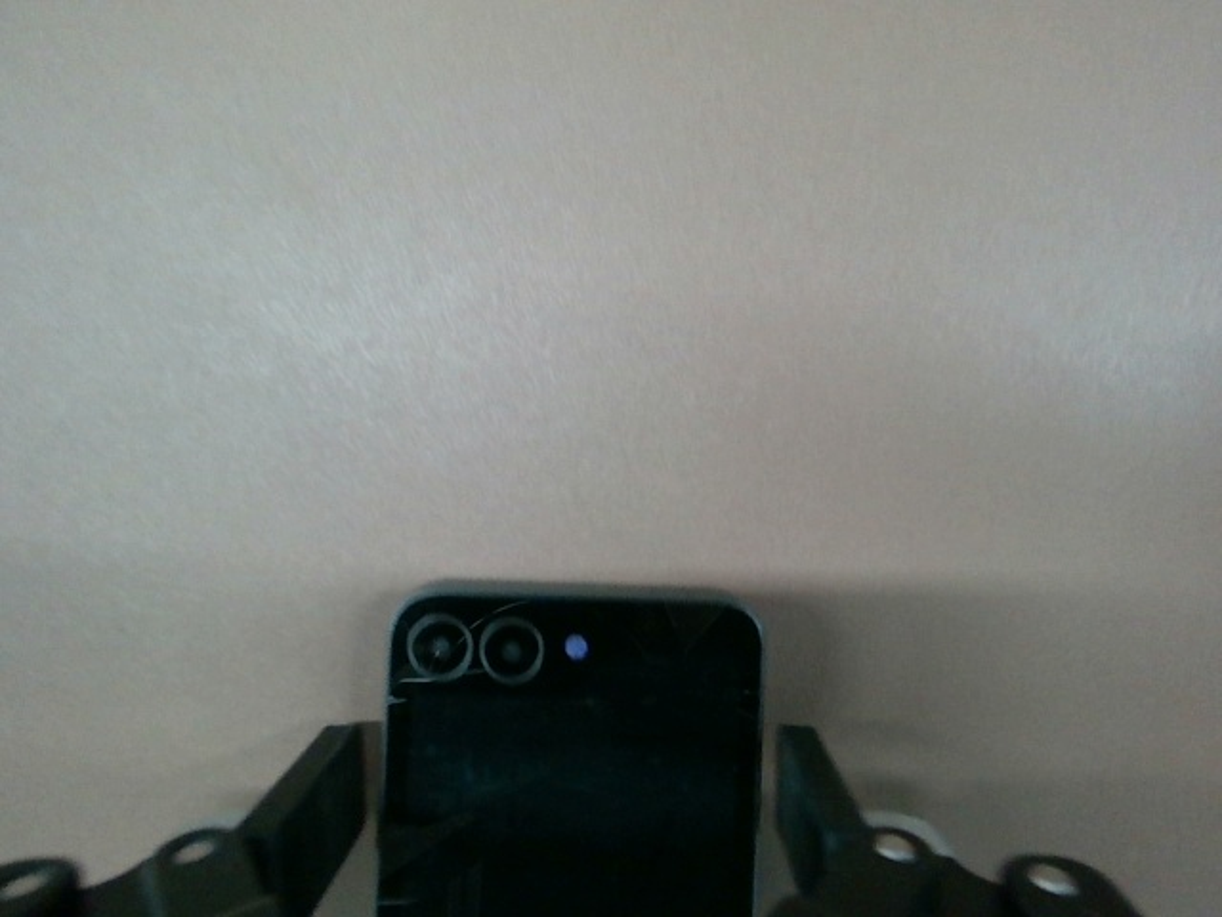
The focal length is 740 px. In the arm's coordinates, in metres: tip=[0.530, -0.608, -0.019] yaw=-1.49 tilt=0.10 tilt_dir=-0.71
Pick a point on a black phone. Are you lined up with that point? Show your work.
Black phone: at (571, 755)
Where the gripper would land: (570, 746)
Gap right in the image ≈ 0.001 m
Gap up in the image ≈ 0.008 m
Image right, in the arm's axes = (cos(yaw), sin(yaw)) = (cos(-1.49), sin(-1.49)) = (0.081, -0.997)
Image up, in the arm's axes = (-sin(yaw), cos(yaw)) = (0.997, 0.081)
Move = gap right × image right + gap up × image up = 0.001 × (0.081, -0.997) + 0.008 × (0.997, 0.081) = (0.008, 0.000) m
Goal = tip + move = (0.530, -0.608) + (0.008, 0.000) = (0.538, -0.608) m
Length of the move = √(0.008² + 0.000²) = 0.008 m
Lined up (within 0.02 m)? 0.008 < 0.02, so yes
